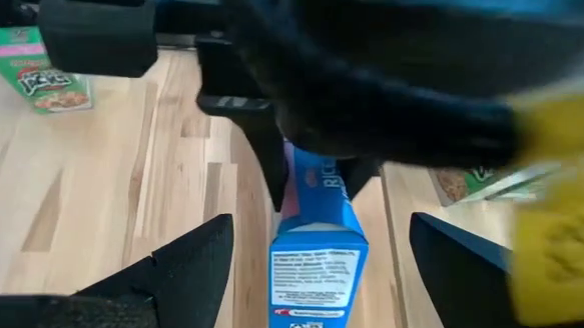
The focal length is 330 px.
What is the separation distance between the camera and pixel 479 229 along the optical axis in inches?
14.11

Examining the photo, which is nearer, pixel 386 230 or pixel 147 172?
pixel 147 172

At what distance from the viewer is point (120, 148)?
473 millimetres

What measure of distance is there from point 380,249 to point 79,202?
0.426 meters

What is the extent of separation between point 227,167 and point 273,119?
1.273 ft

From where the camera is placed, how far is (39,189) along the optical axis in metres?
0.428

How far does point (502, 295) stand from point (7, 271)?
1.664 feet

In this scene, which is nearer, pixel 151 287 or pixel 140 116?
pixel 151 287

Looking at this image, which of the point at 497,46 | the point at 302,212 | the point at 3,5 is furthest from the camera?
the point at 3,5

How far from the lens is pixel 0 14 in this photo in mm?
495

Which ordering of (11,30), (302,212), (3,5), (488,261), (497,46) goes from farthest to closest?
(3,5) → (11,30) → (302,212) → (488,261) → (497,46)

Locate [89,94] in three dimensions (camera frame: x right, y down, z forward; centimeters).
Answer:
(-29.5, -10.1, 47.5)

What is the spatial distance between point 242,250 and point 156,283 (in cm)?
39.8

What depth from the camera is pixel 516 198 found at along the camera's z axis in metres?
0.374

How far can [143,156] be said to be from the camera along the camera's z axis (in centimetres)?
47.5

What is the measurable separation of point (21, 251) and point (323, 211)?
441mm

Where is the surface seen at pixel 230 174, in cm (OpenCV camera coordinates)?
(-9.1, 1.6, 48.9)

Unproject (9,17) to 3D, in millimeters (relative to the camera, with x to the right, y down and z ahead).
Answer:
(-434, -225, 504)

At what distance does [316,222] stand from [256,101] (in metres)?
0.053

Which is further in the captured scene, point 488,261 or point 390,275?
point 390,275

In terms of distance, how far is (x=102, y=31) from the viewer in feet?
0.288

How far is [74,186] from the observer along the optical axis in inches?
17.27

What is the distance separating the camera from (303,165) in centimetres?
15.6
